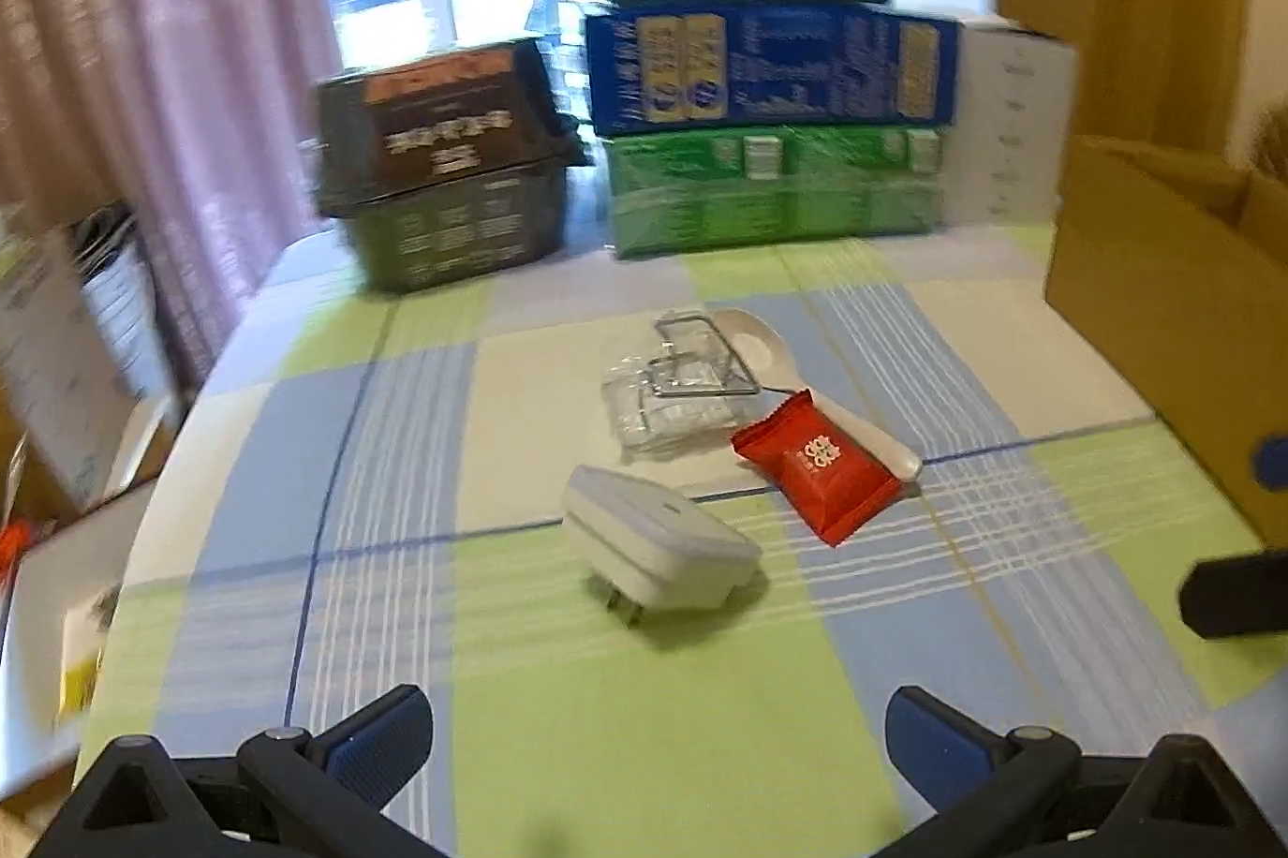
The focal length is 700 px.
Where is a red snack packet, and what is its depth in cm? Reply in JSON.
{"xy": [827, 477], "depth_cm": 30.1}
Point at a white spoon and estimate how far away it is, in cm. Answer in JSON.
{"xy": [760, 346], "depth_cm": 37.4}
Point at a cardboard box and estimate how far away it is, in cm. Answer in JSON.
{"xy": [672, 66], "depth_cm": 39.2}
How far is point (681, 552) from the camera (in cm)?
23.3
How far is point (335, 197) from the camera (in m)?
0.40
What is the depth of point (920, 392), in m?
0.36
